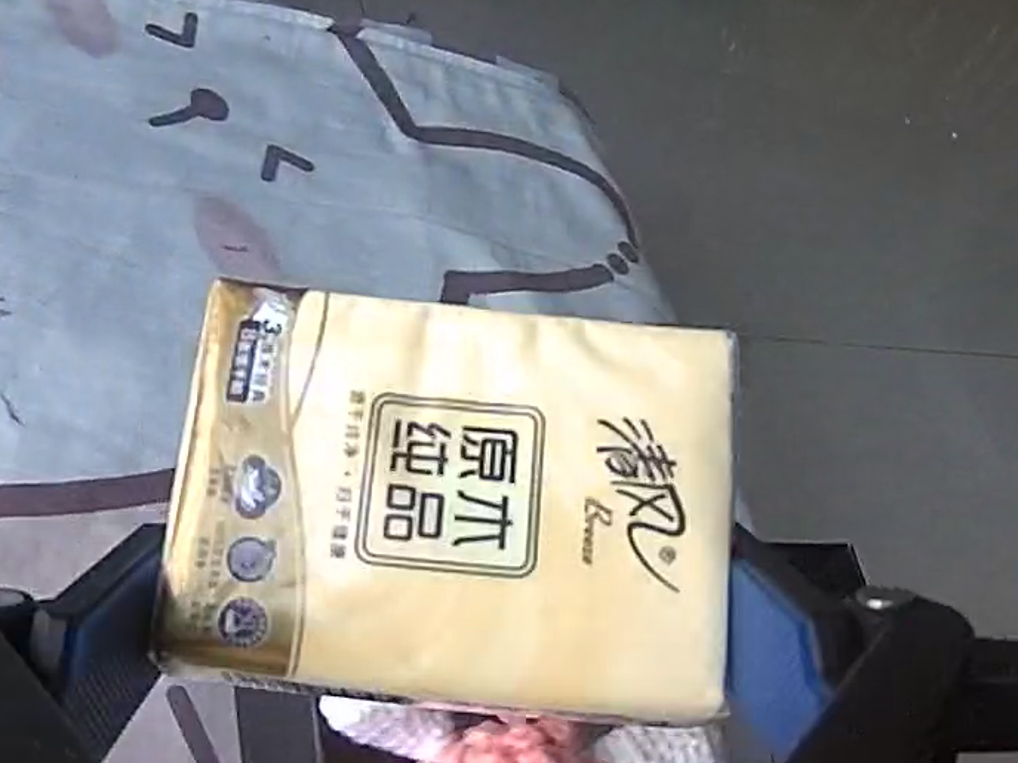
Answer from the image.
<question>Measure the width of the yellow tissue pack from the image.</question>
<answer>1.8 inches</answer>
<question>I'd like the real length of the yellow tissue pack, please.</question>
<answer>2.6 inches</answer>
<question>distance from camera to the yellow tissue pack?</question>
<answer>4.8 inches</answer>
